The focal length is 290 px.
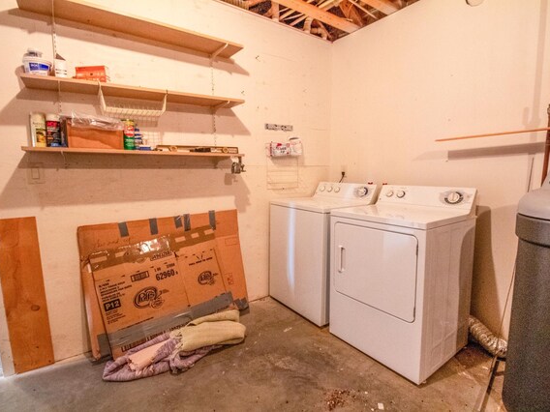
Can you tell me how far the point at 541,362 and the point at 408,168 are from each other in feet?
5.16

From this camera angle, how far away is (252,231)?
2.68 m

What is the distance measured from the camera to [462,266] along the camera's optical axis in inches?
71.1

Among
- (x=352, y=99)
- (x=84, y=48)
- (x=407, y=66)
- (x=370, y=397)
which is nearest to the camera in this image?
(x=370, y=397)

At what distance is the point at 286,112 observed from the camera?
278cm

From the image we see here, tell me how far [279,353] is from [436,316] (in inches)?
39.9

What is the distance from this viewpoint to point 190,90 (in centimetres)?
228

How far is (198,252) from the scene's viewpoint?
2.31 meters

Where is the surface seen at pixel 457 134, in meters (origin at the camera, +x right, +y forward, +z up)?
(1.34, 2.07, 0.52)

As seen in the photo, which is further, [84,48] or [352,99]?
[352,99]

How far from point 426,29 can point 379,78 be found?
0.49 m

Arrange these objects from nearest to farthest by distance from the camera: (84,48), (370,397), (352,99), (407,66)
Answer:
(370,397) → (84,48) → (407,66) → (352,99)

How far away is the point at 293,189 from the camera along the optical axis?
2.90 metres

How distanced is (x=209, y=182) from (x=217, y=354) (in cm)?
128

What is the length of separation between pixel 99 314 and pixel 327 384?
1.49 meters

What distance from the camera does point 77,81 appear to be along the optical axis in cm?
167

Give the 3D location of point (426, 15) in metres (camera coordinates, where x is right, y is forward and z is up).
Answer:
(1.17, 2.20, 1.47)

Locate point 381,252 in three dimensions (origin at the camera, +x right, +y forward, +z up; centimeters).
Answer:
(64, 170, -28)

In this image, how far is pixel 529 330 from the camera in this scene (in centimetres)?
120

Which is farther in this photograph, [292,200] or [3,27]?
[292,200]

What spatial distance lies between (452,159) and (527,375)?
1429 mm

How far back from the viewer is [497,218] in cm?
189
